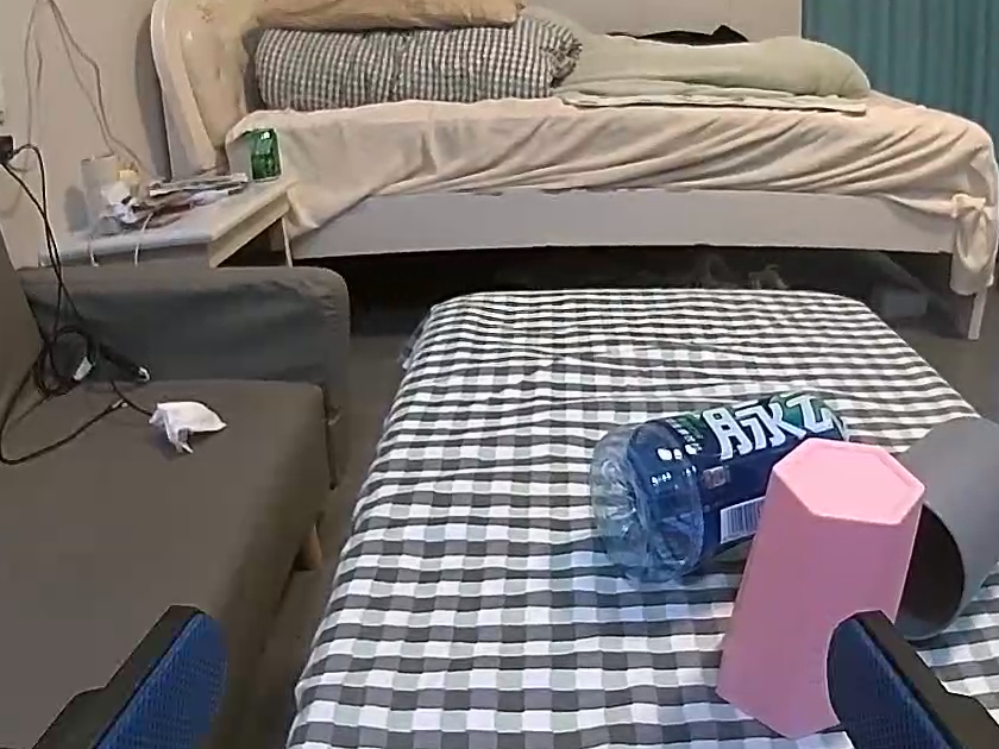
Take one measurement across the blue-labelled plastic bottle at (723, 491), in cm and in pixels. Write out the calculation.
Real span ≈ 5.9 cm
Edges: (708, 411), (734, 544)
Span in pixels = √((734 - 708)² + (544 - 411)²) = 136 px
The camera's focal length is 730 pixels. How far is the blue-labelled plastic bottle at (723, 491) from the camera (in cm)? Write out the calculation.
Depth = focal length · real span / span in pixels = 730 · 5.9 / 136 = 31.7 cm
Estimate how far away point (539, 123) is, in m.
1.60
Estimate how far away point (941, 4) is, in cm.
268.9
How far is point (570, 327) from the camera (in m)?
0.58
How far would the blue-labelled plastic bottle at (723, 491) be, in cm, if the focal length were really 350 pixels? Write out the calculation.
Depth = focal length · real span / span in pixels = 350 · 5.9 / 136 = 15.2 cm
